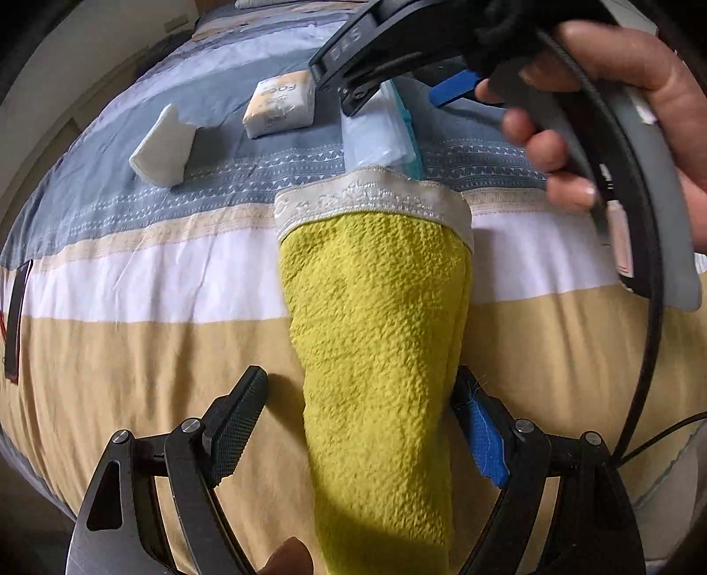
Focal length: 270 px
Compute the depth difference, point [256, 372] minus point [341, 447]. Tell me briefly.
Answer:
0.9 inches, approximately.
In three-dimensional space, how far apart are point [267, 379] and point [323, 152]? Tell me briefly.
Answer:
roughly 6.3 inches
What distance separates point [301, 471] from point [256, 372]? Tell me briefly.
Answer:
Estimated: 2.1 inches.
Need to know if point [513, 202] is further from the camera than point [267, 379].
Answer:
Yes
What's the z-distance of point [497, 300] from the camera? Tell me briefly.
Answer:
Looks like 5.3 inches.
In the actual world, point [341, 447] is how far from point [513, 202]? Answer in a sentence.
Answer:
That's roughly 7.0 inches.
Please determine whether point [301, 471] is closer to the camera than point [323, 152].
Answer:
Yes
